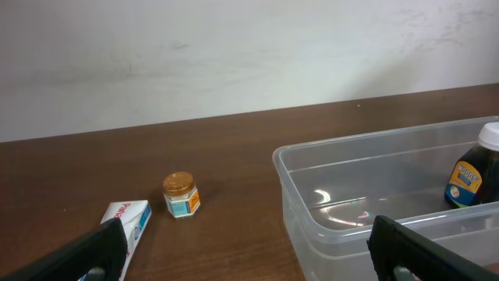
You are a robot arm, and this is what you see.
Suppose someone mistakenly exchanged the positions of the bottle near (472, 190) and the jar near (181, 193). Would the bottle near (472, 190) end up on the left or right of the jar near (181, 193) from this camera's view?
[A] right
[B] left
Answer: [B] left
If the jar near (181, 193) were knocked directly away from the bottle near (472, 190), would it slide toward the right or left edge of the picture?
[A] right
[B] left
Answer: [B] left
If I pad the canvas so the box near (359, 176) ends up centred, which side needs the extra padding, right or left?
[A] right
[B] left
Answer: [A] right
